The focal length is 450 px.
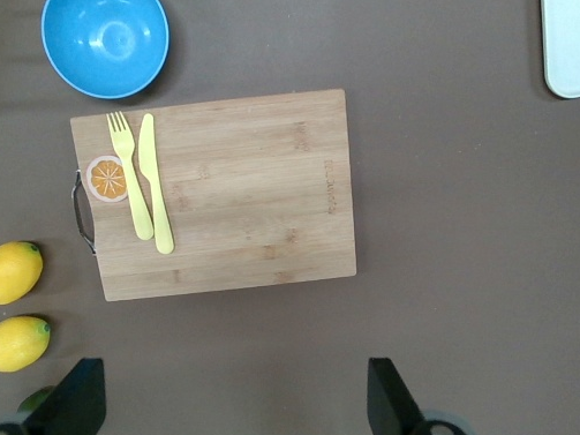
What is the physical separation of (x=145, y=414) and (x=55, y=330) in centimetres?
17.3

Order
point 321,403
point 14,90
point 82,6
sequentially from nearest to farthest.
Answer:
point 82,6 → point 14,90 → point 321,403

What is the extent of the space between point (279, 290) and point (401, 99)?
0.288 metres

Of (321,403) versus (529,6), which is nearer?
(529,6)

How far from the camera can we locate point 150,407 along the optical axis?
62.7 centimetres

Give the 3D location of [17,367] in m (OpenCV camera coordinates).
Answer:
(-0.341, 0.188, 0.546)

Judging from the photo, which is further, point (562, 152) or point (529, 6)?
point (562, 152)

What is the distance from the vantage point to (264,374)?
627 millimetres

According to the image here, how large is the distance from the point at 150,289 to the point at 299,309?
0.197m

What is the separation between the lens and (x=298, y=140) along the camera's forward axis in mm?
537

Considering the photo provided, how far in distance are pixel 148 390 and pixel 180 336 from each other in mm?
96

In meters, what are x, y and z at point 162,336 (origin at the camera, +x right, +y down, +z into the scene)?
(-0.173, 0.160, 0.601)

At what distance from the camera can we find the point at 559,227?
0.607 meters

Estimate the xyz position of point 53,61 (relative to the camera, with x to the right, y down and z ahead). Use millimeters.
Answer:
(-251, -166, 453)

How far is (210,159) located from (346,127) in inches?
6.62

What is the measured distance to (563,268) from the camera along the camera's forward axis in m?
0.622

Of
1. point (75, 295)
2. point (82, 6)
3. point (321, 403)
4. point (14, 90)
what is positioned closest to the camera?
point (82, 6)

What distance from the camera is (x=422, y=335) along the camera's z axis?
0.630 metres

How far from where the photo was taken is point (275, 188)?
0.549m

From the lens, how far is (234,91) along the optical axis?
0.529 metres

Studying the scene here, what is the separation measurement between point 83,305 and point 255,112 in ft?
1.115

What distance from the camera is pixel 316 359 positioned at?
62.7 centimetres

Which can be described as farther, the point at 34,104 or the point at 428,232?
the point at 428,232
